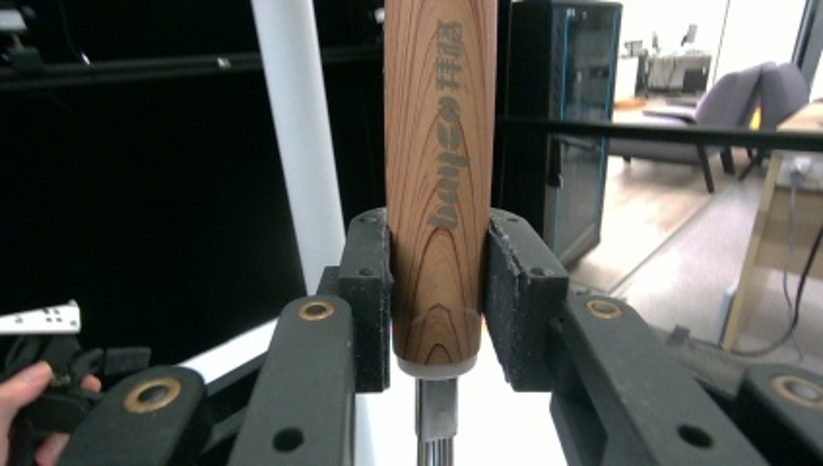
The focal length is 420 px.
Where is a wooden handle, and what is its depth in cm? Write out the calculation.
Location: (439, 175)
Edges: (387, 189), (490, 189)
Size in the image = 490 - 387 = 103 px
Actual size ≈ 2.3 cm
Distance from the camera = focal length * actual size / size in the image = 420 * 2.3 / 103 = 9.4 cm
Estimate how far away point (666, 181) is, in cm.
318.0
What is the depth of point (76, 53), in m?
0.851
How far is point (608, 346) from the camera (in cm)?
6.4
